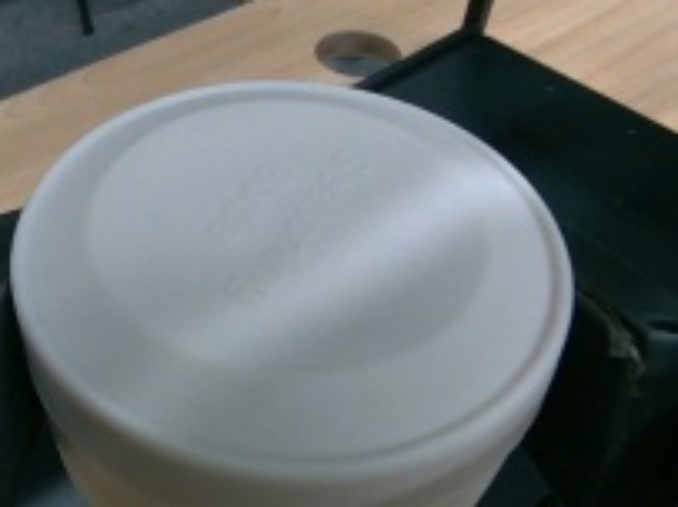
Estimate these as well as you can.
What's the 3D distance pixel (202, 261) to pixel (172, 188)? Report lengths in meters. 0.012
What's the 3D distance pixel (131, 408) to pixel (275, 31)? Report lengths in meters. 0.387
What's the 3D distance pixel (215, 241) to pixel (75, 188)? Report lengths in meters. 0.019
Give me the range from the camera to pixel (172, 188). Report lengths in meters. 0.085
Pixel (202, 261) — depth? Report lengths in meters. 0.077
Which is the more faraway one, pixel (275, 31) or pixel (75, 188)? pixel (275, 31)
